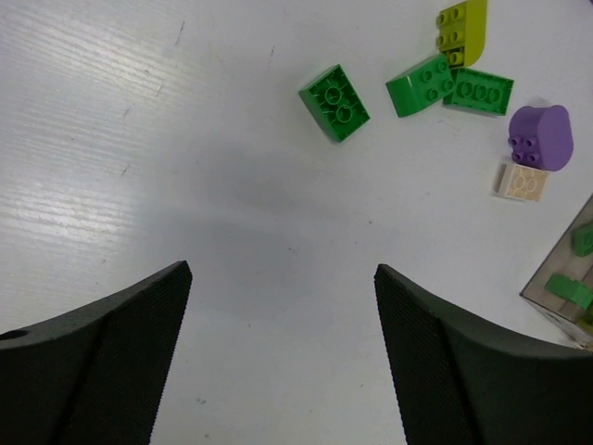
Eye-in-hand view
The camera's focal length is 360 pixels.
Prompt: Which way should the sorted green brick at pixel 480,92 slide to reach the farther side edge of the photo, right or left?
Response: left

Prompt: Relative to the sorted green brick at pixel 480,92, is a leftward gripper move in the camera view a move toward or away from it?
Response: away from

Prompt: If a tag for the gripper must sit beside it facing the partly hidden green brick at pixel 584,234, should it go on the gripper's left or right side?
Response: right

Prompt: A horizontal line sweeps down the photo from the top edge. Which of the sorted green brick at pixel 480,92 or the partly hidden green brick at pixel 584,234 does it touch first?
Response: the sorted green brick

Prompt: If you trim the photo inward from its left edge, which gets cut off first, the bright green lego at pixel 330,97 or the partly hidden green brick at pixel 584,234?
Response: the bright green lego

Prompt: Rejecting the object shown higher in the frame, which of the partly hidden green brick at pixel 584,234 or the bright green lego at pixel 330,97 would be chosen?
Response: the partly hidden green brick

